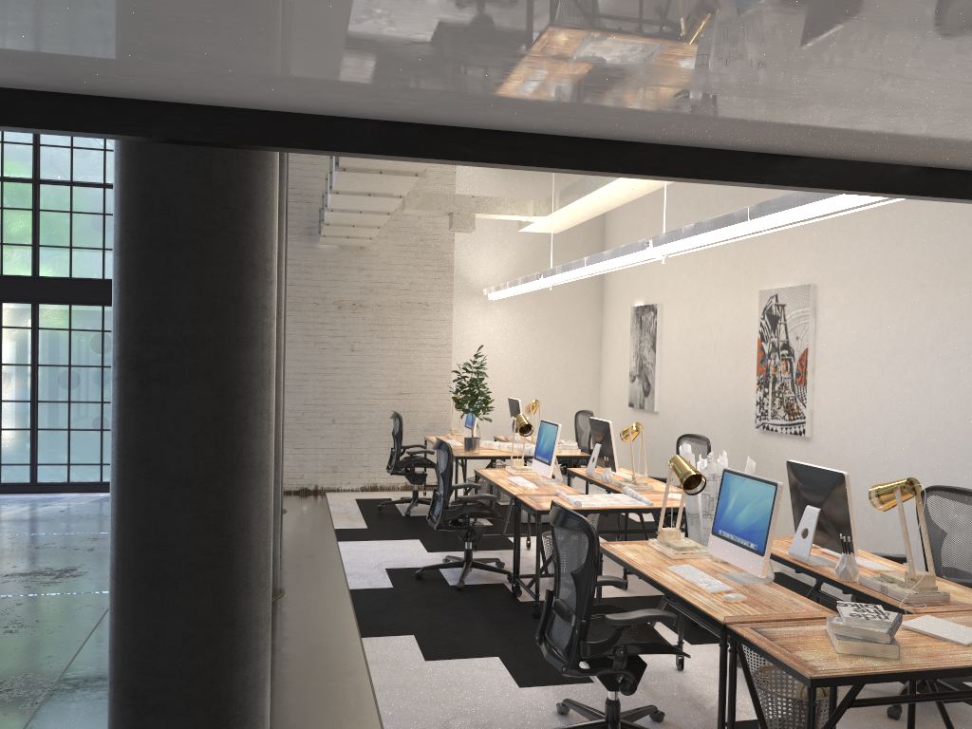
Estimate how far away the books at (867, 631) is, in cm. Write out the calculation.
Opposite edges: (827, 619), (899, 628)
Actual size ~ 25.7 cm
Size in pixels = sqrt((899 - 827)**2 + (628 - 619)**2) = 73 px
Focal length ~ 840 px
Depth = focal length * actual size / size in pixels = 840 * 25.7 / 73 = 295.7 cm
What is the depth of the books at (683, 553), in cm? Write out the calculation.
Opposite edges: (648, 540), (711, 557)
Actual size ~ 33.7 cm
Size in pixels = sqrt((711 - 648)**2 + (557 - 540)**2) = 65 px
Depth = focal length * actual size / size in pixels = 840 * 33.7 / 65 = 435.5 cm
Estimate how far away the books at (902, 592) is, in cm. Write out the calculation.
Opposite edges: (864, 575), (944, 602)
Actual size ~ 36.9 cm
Size in pixels = sqrt((944 - 864)**2 + (602 - 575)**2) = 84 px
Depth = focal length * actual size / size in pixels = 840 * 36.9 / 84 = 369.0 cm
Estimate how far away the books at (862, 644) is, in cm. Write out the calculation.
Opposite edges: (826, 630), (899, 655)
Actual size ~ 27.8 cm
Size in pixels = sqrt((899 - 826)**2 + (655 - 630)**2) = 77 px
Depth = focal length * actual size / size in pixels = 840 * 27.8 / 77 = 303.3 cm
